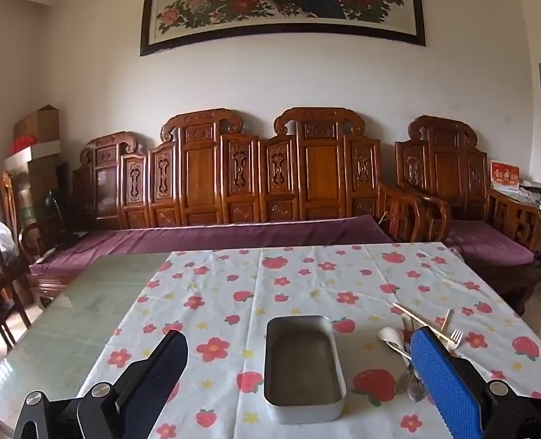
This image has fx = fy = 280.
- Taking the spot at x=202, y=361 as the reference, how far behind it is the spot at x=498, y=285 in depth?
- Close to 1.6 feet.
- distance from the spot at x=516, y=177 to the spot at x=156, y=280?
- Around 7.2 feet, point to point.
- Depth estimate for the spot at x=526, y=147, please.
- Around 4.6 feet.
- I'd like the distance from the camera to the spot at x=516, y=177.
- Its depth is about 4.5 feet.
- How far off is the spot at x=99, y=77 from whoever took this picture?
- Maybe 5.0 feet.
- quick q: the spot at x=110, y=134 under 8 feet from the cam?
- yep
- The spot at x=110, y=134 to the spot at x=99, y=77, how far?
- Somewhere around 1.6 feet.
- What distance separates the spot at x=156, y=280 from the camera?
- Estimated at 2.6 feet.
